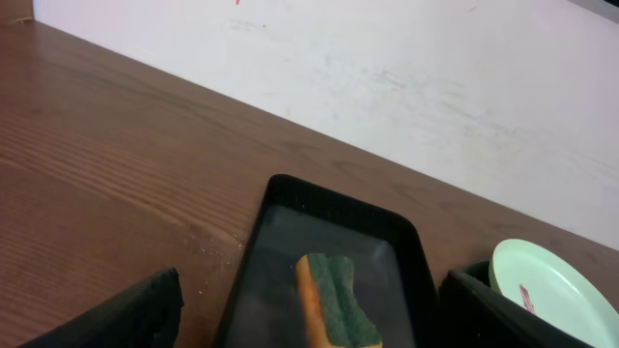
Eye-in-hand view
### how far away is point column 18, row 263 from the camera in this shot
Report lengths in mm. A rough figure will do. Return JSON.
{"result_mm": 228}

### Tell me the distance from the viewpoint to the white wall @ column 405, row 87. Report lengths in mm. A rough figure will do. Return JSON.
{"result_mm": 548}

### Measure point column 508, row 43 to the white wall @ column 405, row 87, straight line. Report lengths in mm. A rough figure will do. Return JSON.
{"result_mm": 170}

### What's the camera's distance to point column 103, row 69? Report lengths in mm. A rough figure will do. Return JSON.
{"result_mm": 505}

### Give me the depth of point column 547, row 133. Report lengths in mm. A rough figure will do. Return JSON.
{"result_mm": 570}

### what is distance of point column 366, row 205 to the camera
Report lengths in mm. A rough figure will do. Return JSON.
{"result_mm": 382}

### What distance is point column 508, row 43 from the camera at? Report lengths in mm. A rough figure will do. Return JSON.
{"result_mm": 502}

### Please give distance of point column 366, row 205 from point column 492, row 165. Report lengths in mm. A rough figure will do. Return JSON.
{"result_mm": 371}

